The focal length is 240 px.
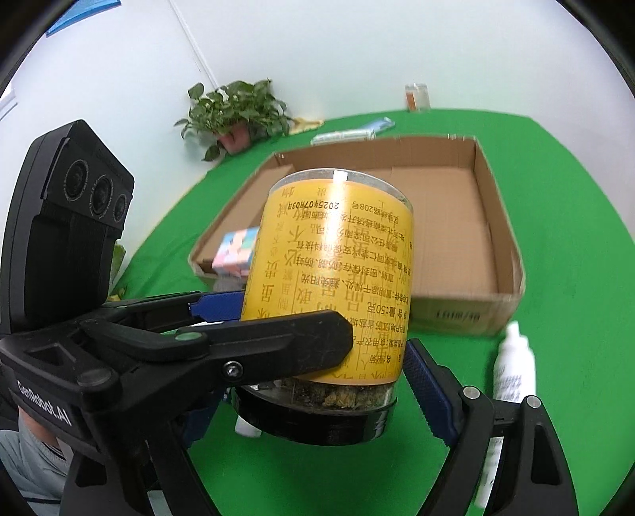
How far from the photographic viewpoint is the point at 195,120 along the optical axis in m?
0.836

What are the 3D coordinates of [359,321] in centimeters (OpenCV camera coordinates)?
(1.6, 1.8, 9.2)

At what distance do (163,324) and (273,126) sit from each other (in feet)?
3.582

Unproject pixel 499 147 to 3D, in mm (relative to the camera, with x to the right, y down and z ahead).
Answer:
(495, -348, 464)

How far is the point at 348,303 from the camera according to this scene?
3.64 inches

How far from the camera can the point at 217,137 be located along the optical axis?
93.7cm

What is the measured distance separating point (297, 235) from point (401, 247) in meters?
0.048

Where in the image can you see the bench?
[555,198]

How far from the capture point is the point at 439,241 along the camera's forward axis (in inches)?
13.31

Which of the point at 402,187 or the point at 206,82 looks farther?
the point at 206,82

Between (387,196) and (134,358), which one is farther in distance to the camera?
(387,196)

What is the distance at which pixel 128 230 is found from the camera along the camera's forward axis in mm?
713

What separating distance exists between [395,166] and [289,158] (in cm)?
26.1

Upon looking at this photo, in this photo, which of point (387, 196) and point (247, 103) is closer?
point (387, 196)

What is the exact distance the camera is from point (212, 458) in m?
0.233

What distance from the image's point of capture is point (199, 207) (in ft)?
2.422

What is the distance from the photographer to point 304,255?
9.7 centimetres

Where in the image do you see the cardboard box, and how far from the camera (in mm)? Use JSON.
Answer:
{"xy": [496, 222], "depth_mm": 283}

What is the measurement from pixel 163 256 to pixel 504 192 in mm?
855
